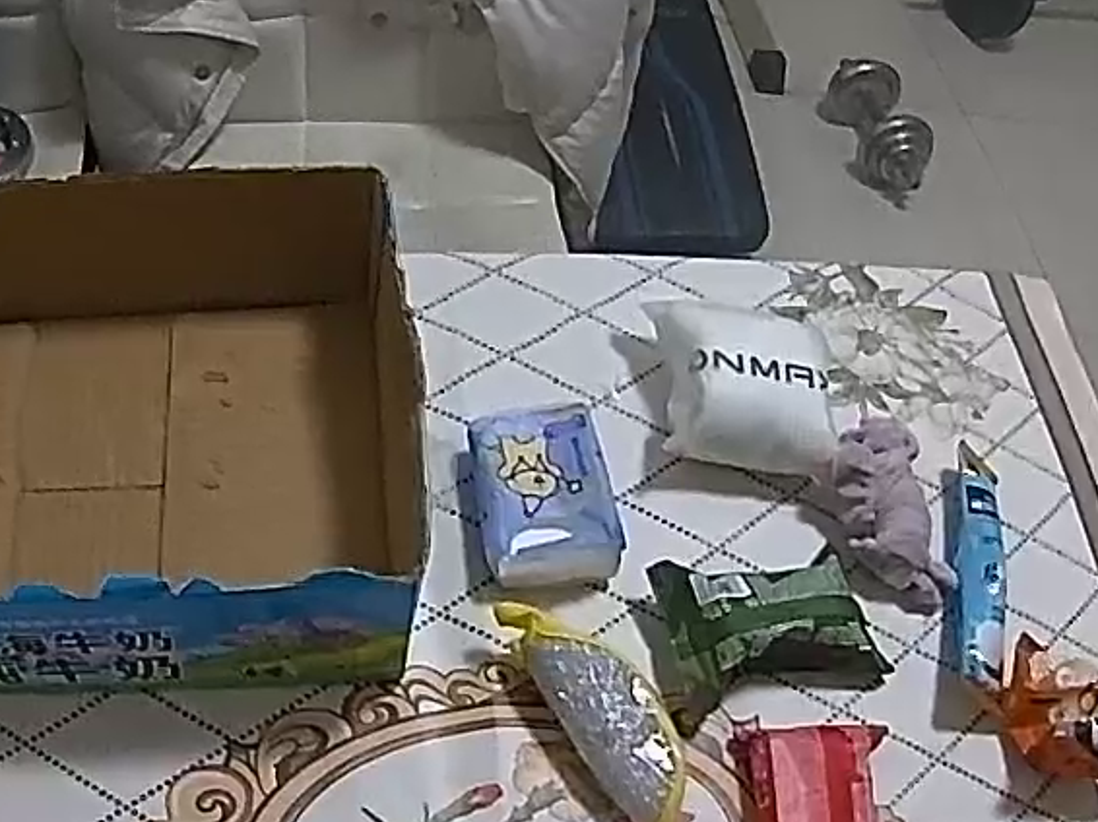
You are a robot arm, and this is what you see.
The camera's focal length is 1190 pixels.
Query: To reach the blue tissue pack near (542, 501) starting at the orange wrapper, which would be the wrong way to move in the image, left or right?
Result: right
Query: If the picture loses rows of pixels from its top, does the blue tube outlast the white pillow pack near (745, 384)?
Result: yes
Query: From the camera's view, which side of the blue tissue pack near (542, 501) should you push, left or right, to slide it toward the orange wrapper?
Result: left
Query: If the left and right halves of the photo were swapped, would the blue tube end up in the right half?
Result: no
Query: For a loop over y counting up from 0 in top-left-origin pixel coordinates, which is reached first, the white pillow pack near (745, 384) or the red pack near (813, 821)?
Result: the white pillow pack
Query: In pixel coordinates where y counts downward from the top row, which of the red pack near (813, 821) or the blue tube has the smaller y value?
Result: the blue tube
